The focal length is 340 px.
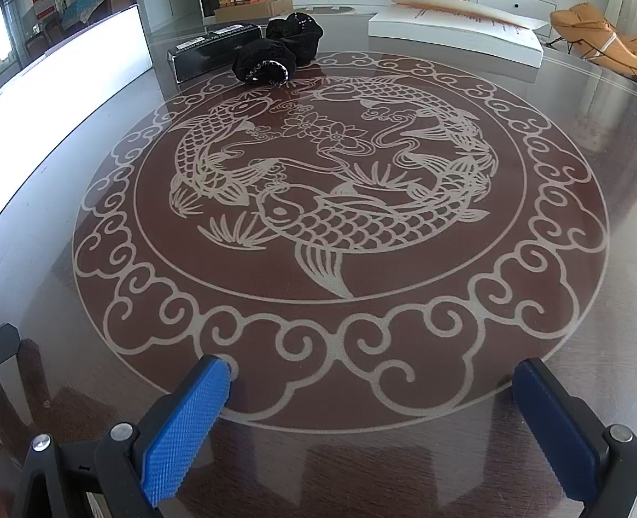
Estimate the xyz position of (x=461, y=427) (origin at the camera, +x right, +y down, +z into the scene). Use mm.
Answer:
(47, 58, 96)

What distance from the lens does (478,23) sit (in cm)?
30.3

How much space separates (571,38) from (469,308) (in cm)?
203.0

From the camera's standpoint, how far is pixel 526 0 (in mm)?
1574

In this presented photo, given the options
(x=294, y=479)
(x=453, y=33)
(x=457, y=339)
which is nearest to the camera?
(x=294, y=479)

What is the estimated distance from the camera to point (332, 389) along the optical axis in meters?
0.112

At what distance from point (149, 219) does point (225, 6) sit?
10.583 ft

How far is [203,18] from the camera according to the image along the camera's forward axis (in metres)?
2.730

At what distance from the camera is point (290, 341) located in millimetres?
125

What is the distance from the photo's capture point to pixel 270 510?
0.088m

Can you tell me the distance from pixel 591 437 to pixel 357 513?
0.074 metres

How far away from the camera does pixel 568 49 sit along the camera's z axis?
3.957ft

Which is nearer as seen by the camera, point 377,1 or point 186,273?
point 186,273

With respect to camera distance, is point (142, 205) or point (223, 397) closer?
point (223, 397)

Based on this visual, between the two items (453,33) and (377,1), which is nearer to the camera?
(453,33)

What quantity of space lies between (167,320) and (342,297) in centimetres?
7.8

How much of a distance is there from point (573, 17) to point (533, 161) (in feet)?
7.109

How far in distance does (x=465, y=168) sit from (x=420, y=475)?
0.157m

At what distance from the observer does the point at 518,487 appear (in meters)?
0.079

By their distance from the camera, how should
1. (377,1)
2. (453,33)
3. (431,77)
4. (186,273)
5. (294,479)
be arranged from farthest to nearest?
(377,1)
(453,33)
(431,77)
(186,273)
(294,479)

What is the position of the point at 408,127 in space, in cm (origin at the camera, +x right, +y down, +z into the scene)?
(5.6, -8.6, 20.2)

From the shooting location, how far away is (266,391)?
114 mm

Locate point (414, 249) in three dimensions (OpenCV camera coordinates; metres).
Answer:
(0.042, -0.004, 0.143)
